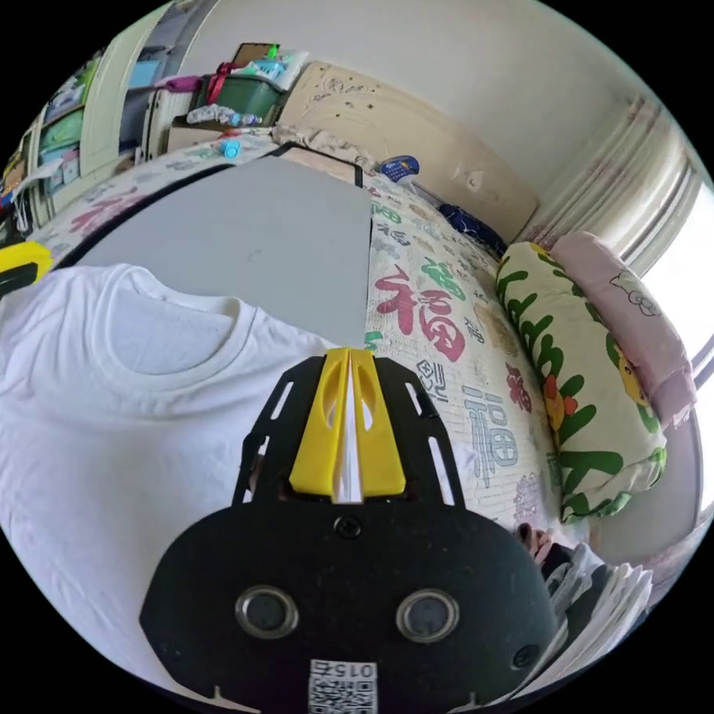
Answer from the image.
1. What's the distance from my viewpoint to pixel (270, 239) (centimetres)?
The camera is 34.4 centimetres from pixel (270, 239).
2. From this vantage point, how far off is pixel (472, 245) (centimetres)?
It's about 111.5 centimetres away.
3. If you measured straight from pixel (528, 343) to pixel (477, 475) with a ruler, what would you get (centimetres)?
About 55.7 centimetres, straight-line.
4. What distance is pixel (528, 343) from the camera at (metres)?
0.611 metres or so.
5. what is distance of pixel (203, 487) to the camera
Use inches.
5.5 inches.
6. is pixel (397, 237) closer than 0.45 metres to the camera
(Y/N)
N.
